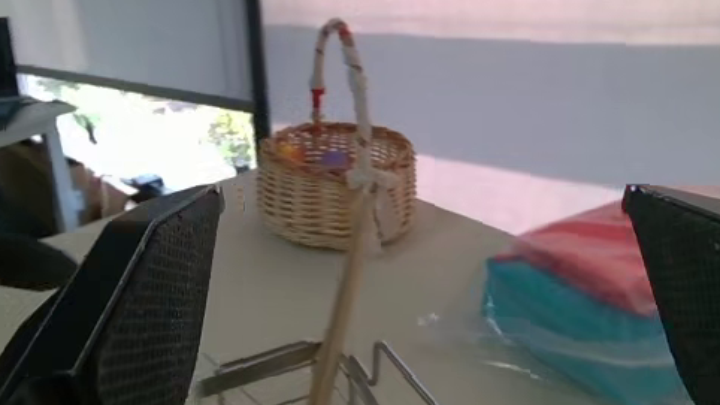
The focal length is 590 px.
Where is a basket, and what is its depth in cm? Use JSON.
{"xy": [298, 172], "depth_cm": 66.9}
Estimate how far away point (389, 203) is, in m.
0.673
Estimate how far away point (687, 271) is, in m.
0.085
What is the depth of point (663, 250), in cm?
9.2
